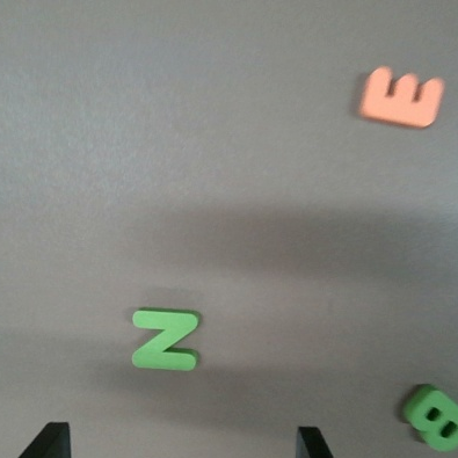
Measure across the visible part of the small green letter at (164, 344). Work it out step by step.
Real size ~ 3.0 cm
Edges: (164, 368), (166, 309)
Size in pixels = sqrt((166 - 164)**2 + (368 - 309)**2) = 59 px
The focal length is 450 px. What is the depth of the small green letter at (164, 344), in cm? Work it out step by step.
Depth = focal length * real size / size in pixels = 450 * 3.0 / 59 = 22.9 cm
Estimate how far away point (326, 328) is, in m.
0.224
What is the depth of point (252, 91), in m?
0.204
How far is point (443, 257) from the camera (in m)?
0.216
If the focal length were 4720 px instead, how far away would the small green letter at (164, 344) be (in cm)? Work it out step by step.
Depth = focal length * real size / size in pixels = 4720 * 3.0 / 59 = 240.0 cm
